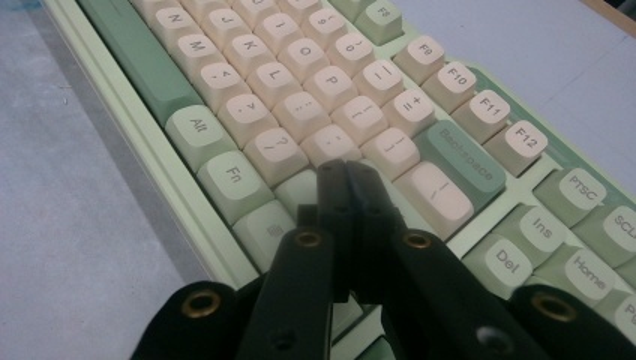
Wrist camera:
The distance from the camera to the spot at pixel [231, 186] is 105 mm.
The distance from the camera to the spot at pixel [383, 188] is 87 mm.
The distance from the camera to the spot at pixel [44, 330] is 100 mm.
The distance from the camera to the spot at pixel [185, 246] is 121 mm.
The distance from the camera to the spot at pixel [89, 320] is 104 mm.
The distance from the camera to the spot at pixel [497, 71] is 216 mm.
